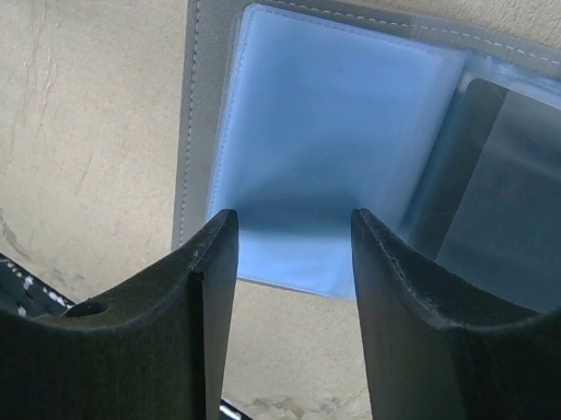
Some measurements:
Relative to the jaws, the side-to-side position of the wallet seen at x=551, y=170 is 7.4 centimetres to the right.
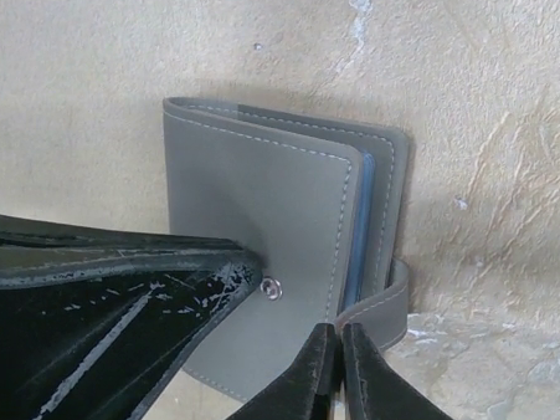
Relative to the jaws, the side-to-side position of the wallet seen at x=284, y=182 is 1.6 centimetres to the left.
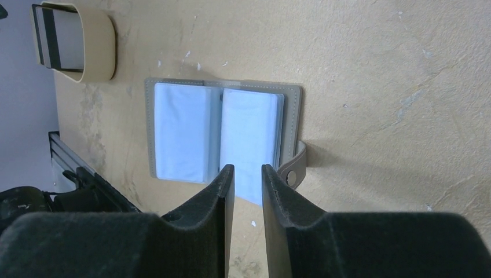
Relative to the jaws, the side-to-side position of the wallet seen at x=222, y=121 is 2.3 centimetres to the left.
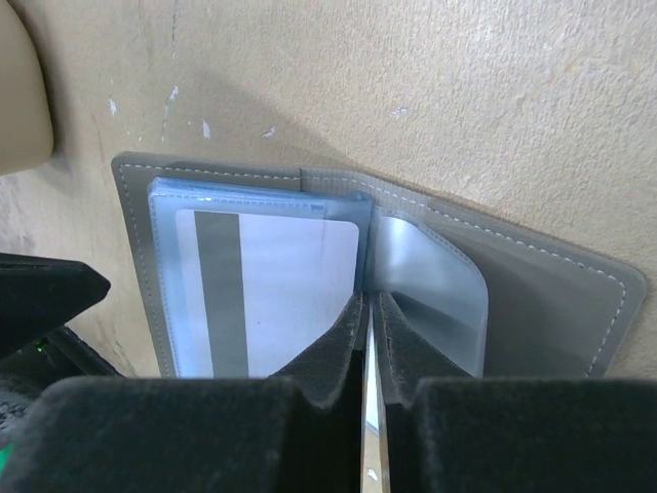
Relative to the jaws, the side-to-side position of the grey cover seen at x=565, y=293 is 5.1 centimetres to the right.
